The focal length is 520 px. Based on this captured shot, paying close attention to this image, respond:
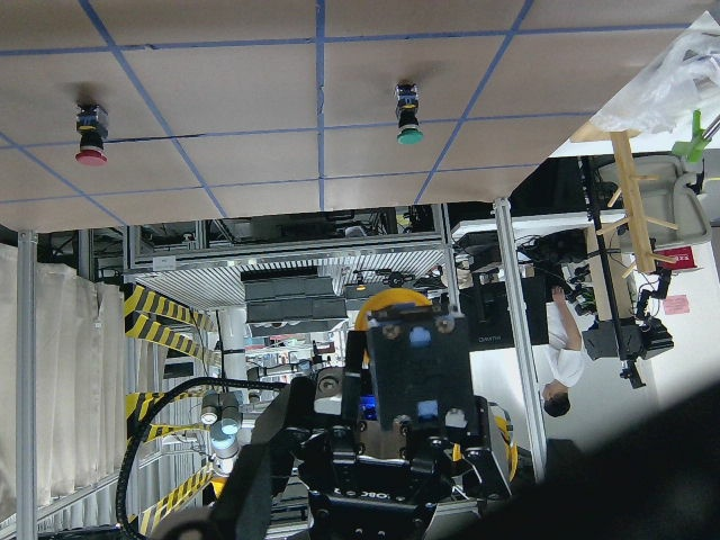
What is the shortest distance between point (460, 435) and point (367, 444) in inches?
1.88

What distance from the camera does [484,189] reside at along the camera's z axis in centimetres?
128.5

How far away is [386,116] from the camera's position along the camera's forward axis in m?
0.846

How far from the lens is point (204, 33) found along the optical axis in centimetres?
59.5

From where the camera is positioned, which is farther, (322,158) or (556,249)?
(556,249)

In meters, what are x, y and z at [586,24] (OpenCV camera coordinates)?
(0.278, -0.309, 0.648)

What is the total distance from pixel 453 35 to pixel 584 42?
0.184m

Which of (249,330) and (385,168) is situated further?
(249,330)

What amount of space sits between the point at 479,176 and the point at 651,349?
1.217 meters

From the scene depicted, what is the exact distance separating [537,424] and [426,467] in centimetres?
111.8

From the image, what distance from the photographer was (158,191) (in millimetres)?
1085

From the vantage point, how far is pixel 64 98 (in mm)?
698

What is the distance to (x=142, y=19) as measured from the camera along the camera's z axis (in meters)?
0.564

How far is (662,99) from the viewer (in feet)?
2.852

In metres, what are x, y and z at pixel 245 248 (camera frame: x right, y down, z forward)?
(-0.430, -0.088, 1.914)

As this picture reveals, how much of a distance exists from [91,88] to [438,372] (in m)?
0.670

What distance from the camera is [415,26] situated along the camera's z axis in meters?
0.620

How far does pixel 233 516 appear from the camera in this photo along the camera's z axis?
12.2 cm

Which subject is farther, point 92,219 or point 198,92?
point 92,219

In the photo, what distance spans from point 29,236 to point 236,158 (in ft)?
2.163

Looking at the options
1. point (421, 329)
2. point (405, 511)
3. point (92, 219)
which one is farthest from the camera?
point (92, 219)

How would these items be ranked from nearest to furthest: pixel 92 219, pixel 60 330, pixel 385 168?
pixel 385 168, pixel 92 219, pixel 60 330

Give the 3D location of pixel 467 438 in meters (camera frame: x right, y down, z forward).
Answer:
(0.049, 0.078, 0.244)
